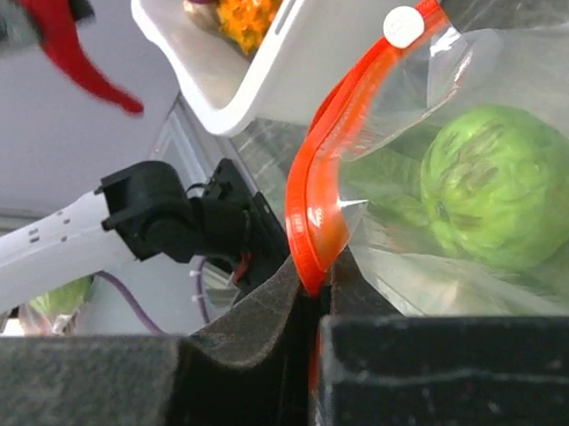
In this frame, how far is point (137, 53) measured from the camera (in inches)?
27.81

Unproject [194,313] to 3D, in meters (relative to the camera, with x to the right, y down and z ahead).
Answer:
(-0.108, 0.122, 0.643)

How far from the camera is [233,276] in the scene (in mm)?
571

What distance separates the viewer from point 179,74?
43.0 cm

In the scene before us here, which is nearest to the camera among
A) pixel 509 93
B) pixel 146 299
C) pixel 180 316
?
pixel 509 93

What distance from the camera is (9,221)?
2.563ft

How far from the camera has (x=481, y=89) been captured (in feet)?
1.169

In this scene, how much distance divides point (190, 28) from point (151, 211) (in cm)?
21.1

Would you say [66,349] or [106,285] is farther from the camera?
[106,285]

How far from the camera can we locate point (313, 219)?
0.108 metres

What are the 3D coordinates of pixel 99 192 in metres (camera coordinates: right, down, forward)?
(-0.170, -0.020, 0.488)

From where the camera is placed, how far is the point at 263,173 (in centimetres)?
57.1

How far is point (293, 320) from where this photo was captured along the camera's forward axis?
87mm

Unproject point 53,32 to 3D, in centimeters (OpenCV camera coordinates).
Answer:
(-9.1, -7.2, 20.8)

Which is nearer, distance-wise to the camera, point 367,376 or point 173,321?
point 367,376

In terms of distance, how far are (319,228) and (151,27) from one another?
45.5cm

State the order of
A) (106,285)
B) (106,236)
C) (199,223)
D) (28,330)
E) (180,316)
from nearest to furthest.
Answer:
(106,236) < (199,223) < (180,316) < (106,285) < (28,330)

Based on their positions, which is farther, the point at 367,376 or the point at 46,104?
the point at 46,104

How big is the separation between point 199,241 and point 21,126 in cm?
37.0

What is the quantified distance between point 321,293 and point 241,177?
0.502 m

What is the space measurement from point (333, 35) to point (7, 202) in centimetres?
63.0

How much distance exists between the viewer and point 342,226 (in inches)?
4.41
